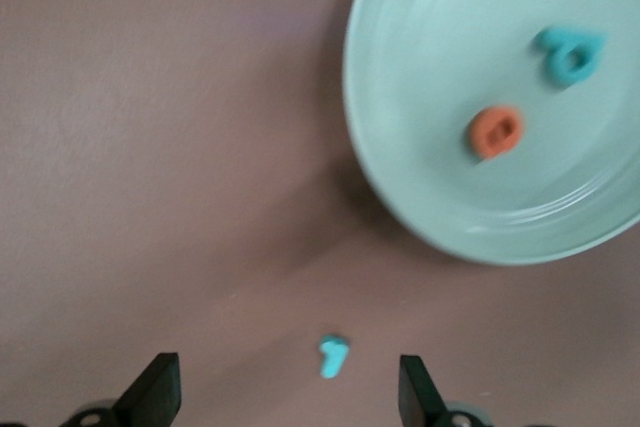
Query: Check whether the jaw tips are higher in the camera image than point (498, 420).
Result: Yes.
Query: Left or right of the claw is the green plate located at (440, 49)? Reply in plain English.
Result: Confirmed: right.
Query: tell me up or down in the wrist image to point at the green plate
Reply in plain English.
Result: Move the hand up.
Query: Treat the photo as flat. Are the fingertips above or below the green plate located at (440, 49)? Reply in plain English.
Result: In the photo, the fingertips are below the green plate located at (440, 49).
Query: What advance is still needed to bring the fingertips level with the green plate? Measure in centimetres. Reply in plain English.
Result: 5.3 cm in the pointing direction.
